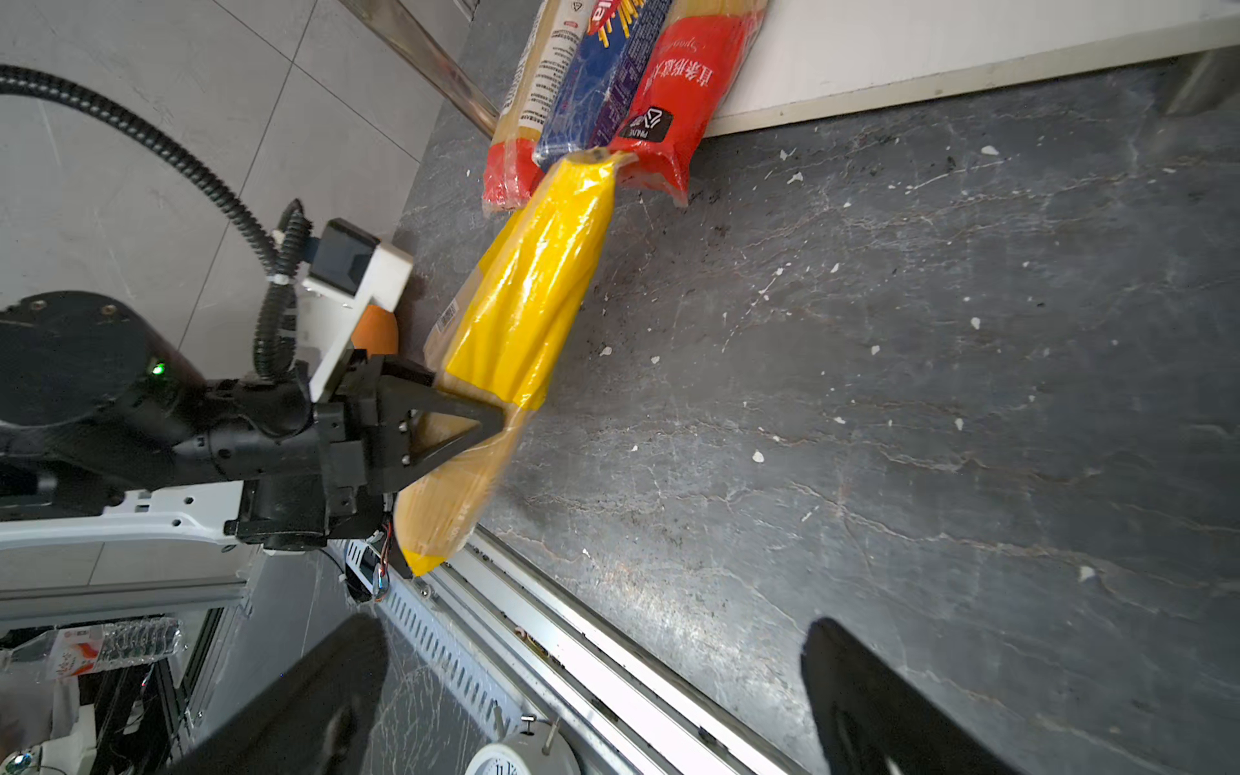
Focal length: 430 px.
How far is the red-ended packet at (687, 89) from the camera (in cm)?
29.7
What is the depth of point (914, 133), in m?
0.29
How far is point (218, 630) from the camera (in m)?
0.71
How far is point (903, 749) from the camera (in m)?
0.06
